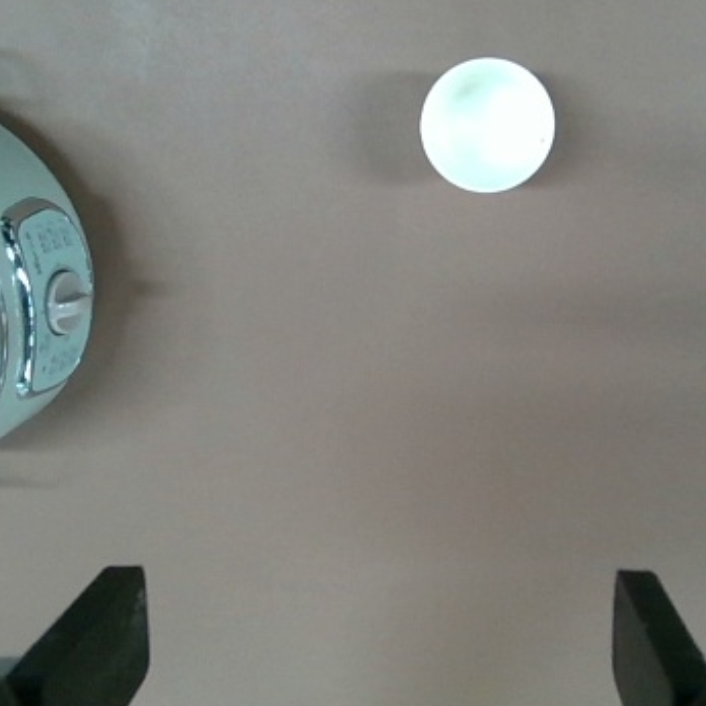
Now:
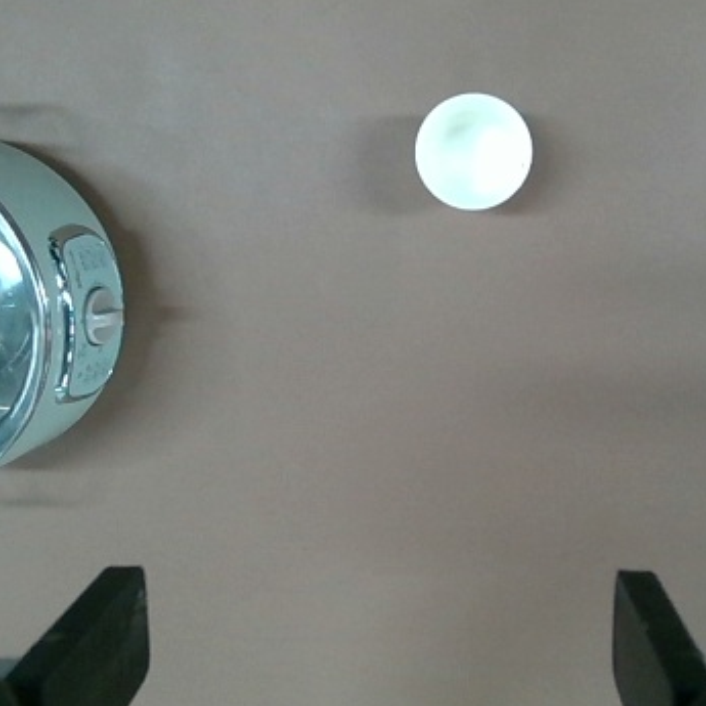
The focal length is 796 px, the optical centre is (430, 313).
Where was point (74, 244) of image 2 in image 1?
[32, 223]
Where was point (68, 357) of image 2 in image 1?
[29, 342]
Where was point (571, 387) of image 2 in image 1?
[583, 375]
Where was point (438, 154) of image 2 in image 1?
[447, 124]
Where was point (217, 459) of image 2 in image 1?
[200, 442]
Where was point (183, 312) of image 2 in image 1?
[159, 287]
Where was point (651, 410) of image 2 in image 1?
[668, 401]
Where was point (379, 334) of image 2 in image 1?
[375, 315]
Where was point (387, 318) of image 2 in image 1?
[385, 297]
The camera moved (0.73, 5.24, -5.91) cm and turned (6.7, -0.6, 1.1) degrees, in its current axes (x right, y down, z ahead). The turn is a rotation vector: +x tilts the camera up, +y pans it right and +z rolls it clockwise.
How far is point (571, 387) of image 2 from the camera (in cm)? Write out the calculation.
In image 1: (583, 375)
Lens distortion: small
Corrected for the turn = (583, 375) rotated by (-6.7, 0.6, -1.1) degrees = (596, 467)
Parallax in y = 467 - 387 = 80 px
Pixels from centre = 467 - 313 = 154 px
Depth = (focal length × move down - pixels from centre × move ahead) / parallax = (796 × 5.24 - 154 × (-5.91)) / 80 = (4171.04 - (-910.14)) / 80 = 5081.18 / 80 = 63.5 cm
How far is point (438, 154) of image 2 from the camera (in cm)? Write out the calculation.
In image 1: (447, 124)
Lens distortion: small
Corrected for the turn = (447, 124) rotated by (-6.7, 0.6, -1.1) degrees = (452, 220)
Parallax in y = 220 - 154 = 66 px
Pixels from centre = 220 - 313 = -93 px
Depth = (focal length × move down - pixels from centre × move ahead) / parallax = (796 × 5.24 - (-93) × (-5.91)) / 66 = (4171.04 - 549.63) / 66 = 3621.41 / 66 = 54.9 cm
